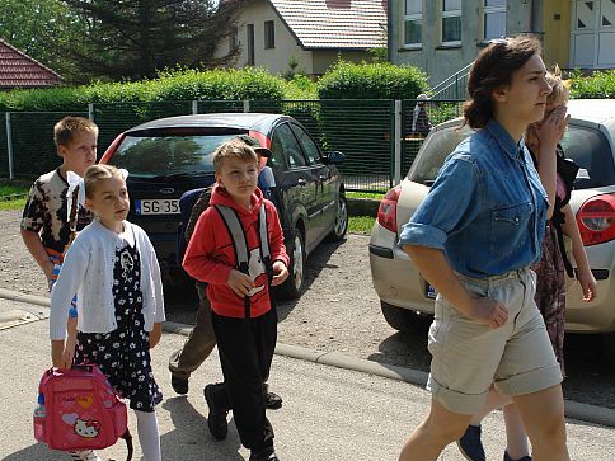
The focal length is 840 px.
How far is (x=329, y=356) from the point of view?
600 cm

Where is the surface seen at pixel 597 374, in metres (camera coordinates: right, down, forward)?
(1.88, 0.93, 5.41)

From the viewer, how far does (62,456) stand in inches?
175

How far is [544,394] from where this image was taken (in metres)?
3.11

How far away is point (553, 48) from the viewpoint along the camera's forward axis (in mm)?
24400

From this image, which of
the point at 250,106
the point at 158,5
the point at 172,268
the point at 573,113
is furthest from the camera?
the point at 158,5

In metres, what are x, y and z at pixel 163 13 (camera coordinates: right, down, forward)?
(-5.70, -8.58, 33.26)

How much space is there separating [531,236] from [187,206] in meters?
2.57

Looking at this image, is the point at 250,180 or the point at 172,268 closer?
the point at 250,180

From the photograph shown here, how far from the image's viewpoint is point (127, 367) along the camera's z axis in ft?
12.8

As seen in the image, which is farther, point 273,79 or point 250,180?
point 273,79

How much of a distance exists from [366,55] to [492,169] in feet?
123

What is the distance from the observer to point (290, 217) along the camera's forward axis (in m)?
7.67

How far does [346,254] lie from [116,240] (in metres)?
6.00

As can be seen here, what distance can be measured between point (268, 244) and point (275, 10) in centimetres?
3653

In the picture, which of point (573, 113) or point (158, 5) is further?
point (158, 5)

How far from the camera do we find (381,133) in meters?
13.2

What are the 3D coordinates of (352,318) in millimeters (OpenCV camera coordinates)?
(379, 736, 7046)

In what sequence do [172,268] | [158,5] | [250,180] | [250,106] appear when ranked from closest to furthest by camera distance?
1. [250,180]
2. [172,268]
3. [250,106]
4. [158,5]

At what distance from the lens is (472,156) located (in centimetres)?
289

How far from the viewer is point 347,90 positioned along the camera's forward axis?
1644 centimetres

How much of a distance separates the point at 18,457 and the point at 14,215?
10.3 m

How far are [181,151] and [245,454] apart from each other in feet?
12.3
